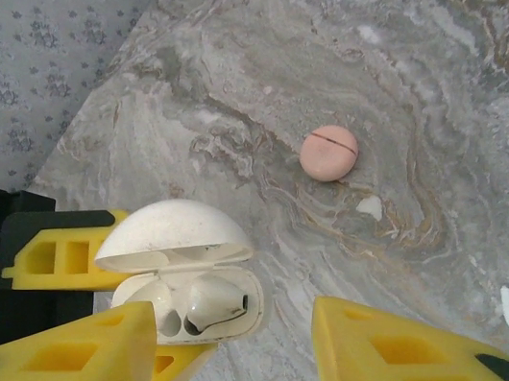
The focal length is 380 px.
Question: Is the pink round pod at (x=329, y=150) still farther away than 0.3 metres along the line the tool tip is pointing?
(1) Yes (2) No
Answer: (2) No

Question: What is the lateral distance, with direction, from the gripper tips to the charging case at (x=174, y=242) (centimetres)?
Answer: left by 1.6 centimetres

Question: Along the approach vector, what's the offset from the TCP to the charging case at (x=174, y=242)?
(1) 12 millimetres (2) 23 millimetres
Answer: (1) 12 millimetres

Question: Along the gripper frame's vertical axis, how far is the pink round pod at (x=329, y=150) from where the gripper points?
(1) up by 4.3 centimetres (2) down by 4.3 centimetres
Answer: (2) down by 4.3 centimetres

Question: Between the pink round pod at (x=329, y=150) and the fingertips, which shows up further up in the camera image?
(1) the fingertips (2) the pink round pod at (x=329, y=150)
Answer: (2) the pink round pod at (x=329, y=150)

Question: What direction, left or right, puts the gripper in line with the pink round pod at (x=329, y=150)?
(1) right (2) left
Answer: (1) right

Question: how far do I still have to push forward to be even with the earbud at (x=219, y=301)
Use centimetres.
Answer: 0.7 centimetres

